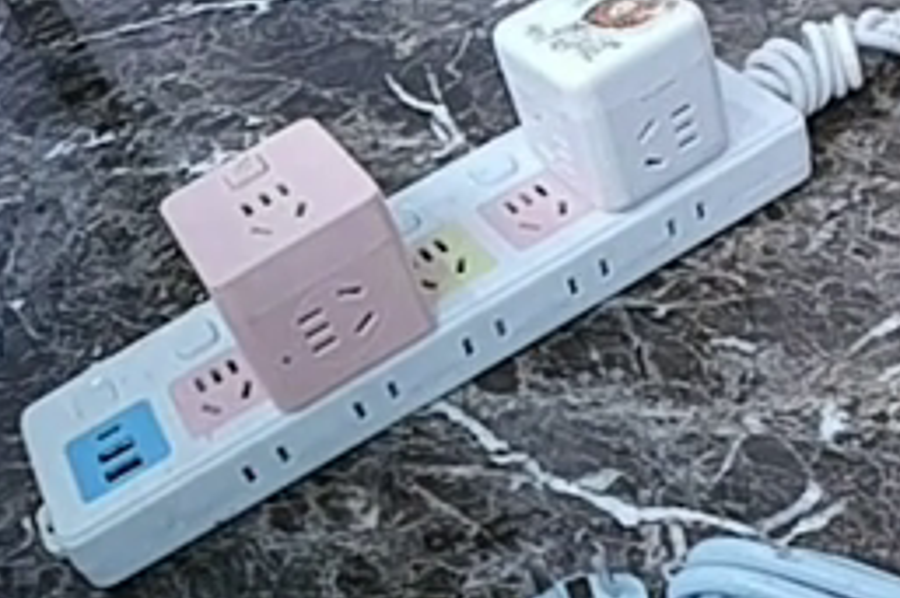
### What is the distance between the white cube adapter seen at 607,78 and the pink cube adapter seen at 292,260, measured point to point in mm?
About 113 millimetres.

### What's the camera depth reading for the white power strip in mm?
About 387 millimetres.

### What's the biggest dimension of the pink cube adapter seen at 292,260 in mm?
About 80 millimetres.

